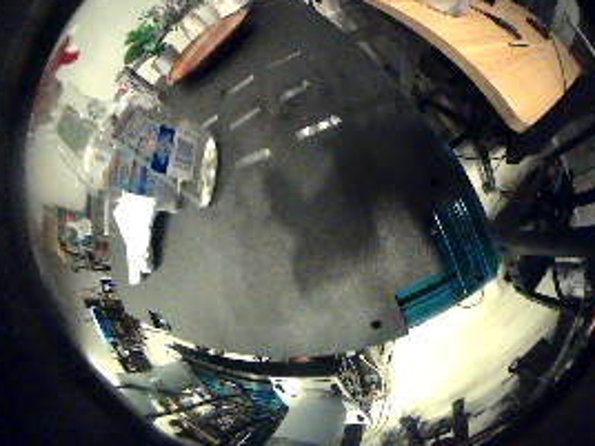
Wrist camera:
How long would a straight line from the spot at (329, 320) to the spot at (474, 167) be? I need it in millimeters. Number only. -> 1125
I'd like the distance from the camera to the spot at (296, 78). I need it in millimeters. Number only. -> 152
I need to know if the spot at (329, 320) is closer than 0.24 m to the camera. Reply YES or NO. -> YES.
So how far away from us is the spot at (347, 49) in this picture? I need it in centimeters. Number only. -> 12.5
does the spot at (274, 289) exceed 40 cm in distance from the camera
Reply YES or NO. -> NO.
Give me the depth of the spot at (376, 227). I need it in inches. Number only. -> 4.9
